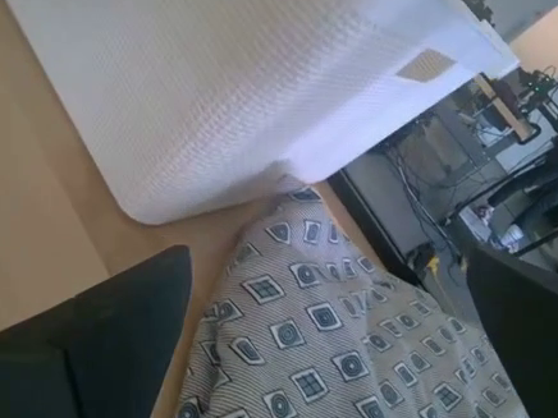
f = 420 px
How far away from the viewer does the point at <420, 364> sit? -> It's about 12.4 in away.
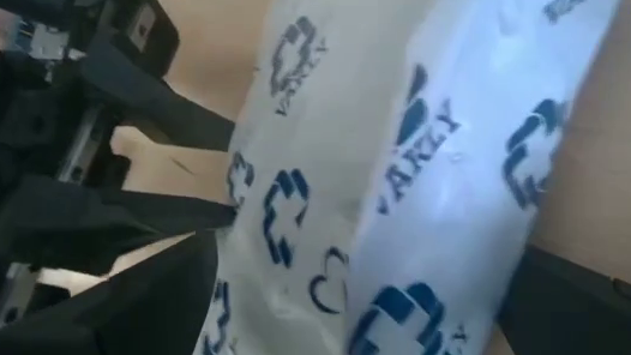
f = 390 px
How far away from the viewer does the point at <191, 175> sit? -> It's about 8.4 in away.
